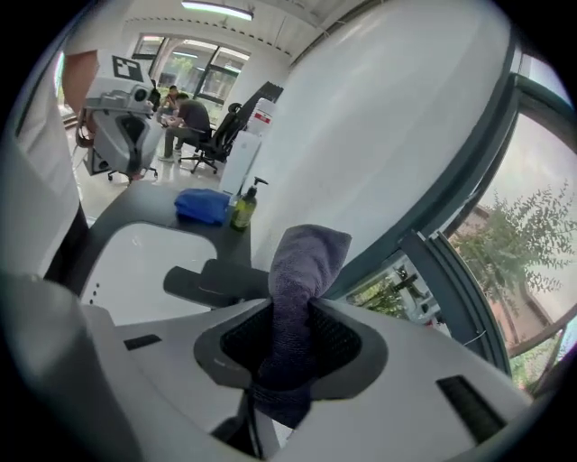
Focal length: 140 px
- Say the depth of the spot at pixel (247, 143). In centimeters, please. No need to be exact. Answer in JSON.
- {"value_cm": 143}
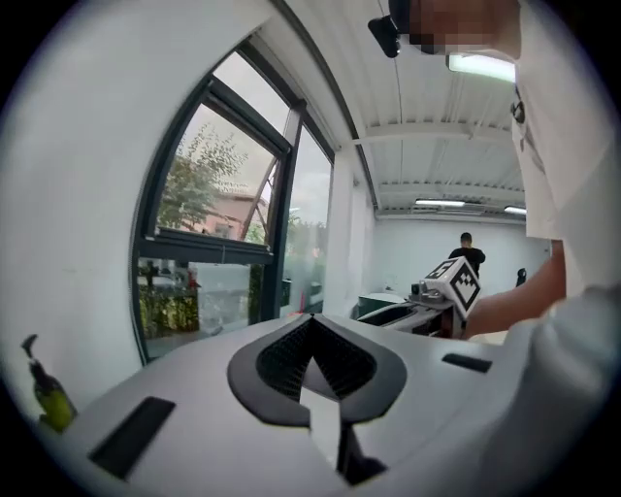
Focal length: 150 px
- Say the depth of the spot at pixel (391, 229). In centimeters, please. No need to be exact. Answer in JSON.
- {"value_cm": 409}
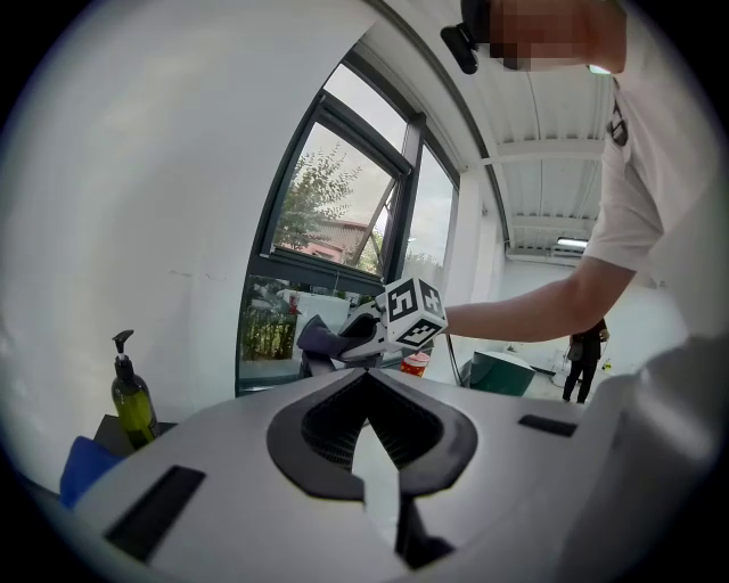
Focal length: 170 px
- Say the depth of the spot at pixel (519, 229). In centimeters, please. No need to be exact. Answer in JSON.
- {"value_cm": 265}
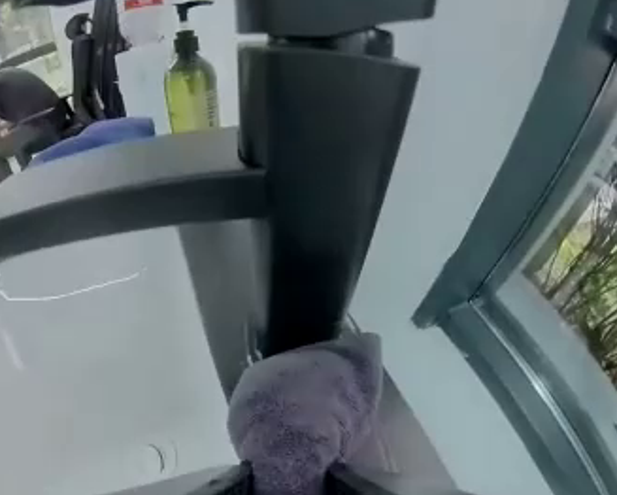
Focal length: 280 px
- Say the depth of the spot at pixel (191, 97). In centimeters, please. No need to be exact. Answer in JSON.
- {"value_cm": 30}
